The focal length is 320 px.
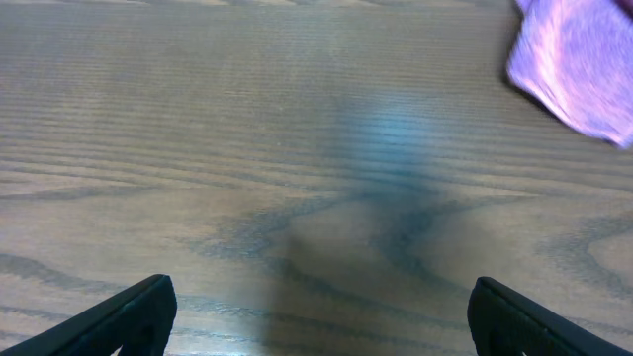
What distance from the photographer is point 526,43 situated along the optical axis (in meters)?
0.254

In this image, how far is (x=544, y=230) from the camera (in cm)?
19.8

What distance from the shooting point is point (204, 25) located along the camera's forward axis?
27.8cm

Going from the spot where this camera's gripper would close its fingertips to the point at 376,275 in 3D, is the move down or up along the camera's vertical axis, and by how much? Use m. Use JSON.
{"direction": "down", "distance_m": 0.023}

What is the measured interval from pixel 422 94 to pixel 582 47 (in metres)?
0.141

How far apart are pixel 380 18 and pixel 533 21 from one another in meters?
0.125

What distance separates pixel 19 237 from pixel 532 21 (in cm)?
41.0

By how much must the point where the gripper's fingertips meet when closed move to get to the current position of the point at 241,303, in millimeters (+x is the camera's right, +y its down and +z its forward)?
(-44, 38, 90)

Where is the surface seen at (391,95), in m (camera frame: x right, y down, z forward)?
(0.055, -0.063, 0.242)

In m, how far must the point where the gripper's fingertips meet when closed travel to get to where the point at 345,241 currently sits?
0.105

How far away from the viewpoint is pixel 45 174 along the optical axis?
22.1cm

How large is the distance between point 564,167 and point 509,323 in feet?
0.624

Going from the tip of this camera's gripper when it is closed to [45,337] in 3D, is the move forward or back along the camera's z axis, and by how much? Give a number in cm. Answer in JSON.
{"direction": "back", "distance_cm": 3.6}

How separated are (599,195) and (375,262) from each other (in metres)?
0.155

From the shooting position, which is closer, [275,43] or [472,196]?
[472,196]

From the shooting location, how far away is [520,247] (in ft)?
0.638

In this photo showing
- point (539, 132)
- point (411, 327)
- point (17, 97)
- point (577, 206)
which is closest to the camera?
point (411, 327)

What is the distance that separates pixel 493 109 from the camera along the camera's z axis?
236mm

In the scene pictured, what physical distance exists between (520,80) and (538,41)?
44mm

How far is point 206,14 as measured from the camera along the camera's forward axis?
283 mm

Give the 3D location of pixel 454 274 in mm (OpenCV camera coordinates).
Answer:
(80, 57, 189)

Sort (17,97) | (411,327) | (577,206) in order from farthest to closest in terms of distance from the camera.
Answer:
(17,97) > (577,206) > (411,327)

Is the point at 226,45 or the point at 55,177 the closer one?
the point at 55,177

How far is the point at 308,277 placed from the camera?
0.190m

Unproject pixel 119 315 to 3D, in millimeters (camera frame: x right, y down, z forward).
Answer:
(-44, 30, 70)

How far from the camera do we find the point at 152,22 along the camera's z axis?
0.281 metres

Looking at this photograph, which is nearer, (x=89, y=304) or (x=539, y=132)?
(x=89, y=304)
